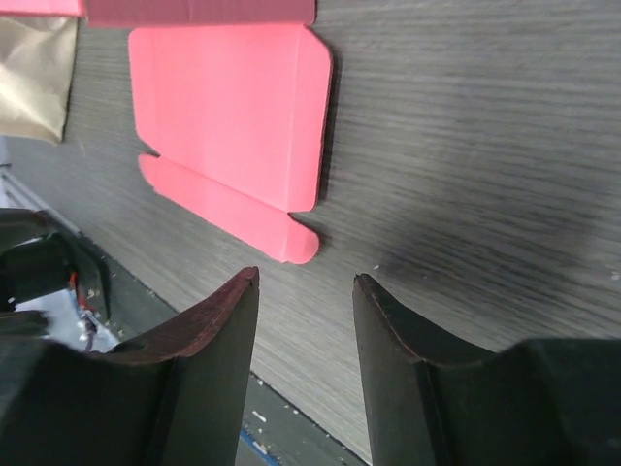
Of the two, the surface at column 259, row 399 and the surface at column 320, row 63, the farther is the surface at column 259, row 399.
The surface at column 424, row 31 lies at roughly 117 millimetres from the camera.
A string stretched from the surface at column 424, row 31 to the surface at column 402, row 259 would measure 77 millimetres.
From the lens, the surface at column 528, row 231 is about 112 millimetres away.
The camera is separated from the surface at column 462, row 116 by 116 millimetres.
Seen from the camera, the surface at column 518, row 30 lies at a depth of 100 millimetres.
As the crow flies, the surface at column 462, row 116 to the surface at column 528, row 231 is 40 millimetres.
